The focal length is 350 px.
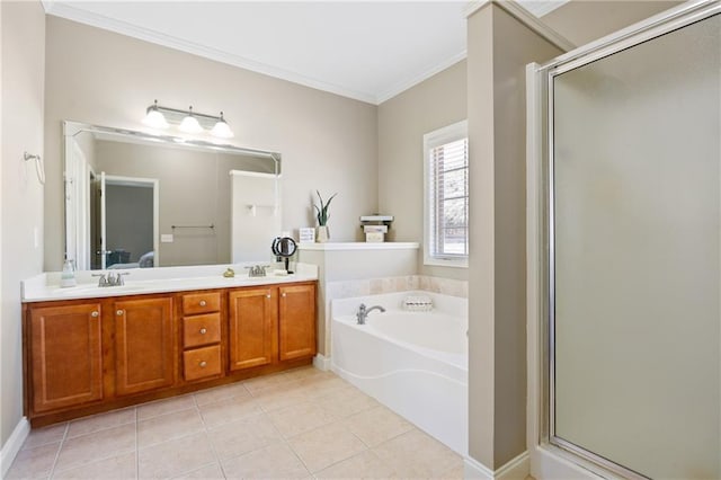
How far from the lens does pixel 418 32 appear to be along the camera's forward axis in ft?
9.22

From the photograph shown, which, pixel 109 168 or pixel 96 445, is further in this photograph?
pixel 109 168

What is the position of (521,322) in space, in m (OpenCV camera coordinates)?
(0.78, 0.40, 1.70)

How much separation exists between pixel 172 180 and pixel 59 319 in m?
1.34

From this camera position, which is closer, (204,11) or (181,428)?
(181,428)

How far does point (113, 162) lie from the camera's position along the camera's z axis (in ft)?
9.08

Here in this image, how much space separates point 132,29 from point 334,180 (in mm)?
2113

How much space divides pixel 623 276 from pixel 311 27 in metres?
2.69

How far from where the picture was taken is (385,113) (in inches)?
158

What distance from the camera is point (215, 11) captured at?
256 centimetres

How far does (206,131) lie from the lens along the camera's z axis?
3.11 meters

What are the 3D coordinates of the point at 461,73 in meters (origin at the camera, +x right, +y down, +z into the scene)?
(0.90, -1.48, 3.10)

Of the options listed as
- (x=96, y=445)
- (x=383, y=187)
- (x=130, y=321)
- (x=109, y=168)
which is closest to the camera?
(x=96, y=445)

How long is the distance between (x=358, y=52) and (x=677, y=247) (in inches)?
108

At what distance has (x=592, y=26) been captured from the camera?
2.21m

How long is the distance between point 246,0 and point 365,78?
146cm

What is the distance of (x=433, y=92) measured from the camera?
11.1 ft

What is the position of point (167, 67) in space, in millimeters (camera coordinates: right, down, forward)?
(-1630, -1459, 2939)

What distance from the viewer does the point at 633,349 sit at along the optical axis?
1.49 metres

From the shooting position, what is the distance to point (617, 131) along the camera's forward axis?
60.8 inches

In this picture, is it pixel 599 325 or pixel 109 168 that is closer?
pixel 599 325

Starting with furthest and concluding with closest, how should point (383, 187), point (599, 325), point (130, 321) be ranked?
point (383, 187) → point (130, 321) → point (599, 325)

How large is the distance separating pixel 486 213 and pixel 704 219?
783 millimetres
